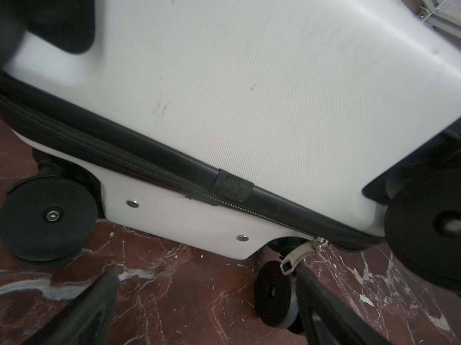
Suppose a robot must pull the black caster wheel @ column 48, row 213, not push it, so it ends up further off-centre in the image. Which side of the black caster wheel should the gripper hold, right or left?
Left.
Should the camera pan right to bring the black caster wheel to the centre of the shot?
No.
